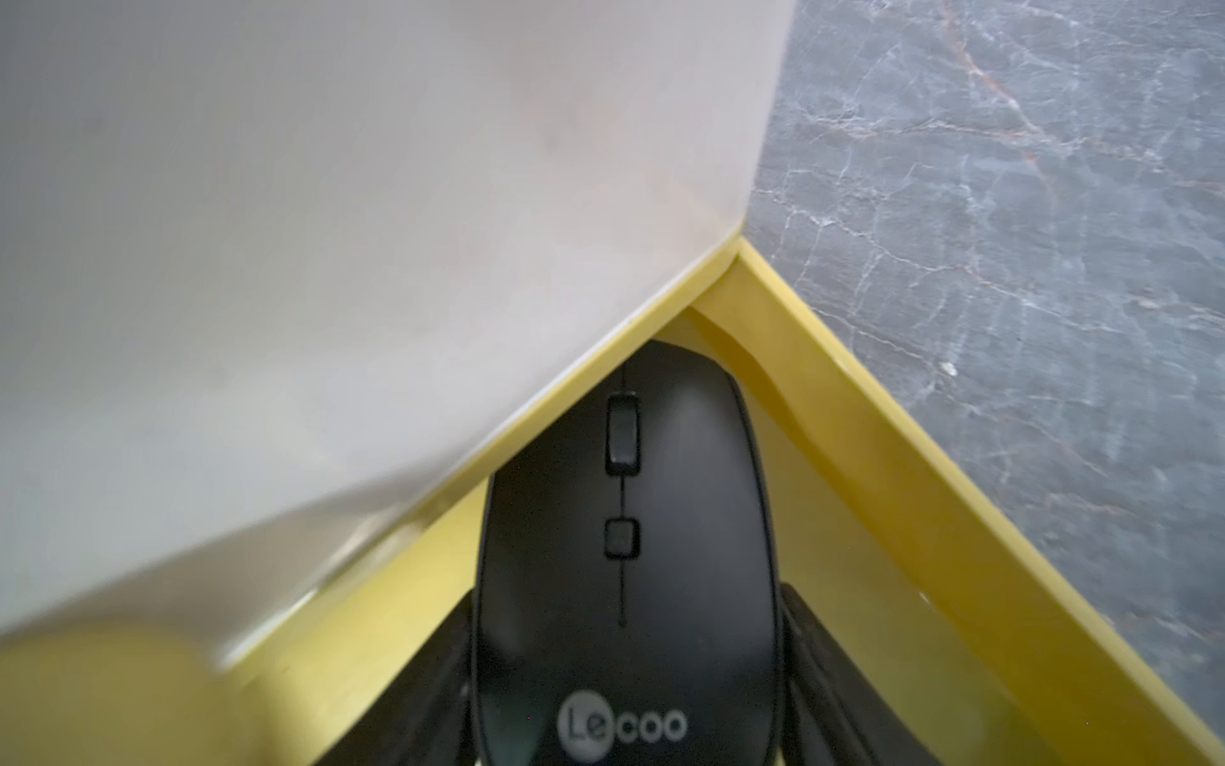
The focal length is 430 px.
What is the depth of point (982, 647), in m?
0.106
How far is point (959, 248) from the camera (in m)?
0.145
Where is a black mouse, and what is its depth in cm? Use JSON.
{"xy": [627, 634], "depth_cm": 7.6}
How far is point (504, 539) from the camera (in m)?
0.082
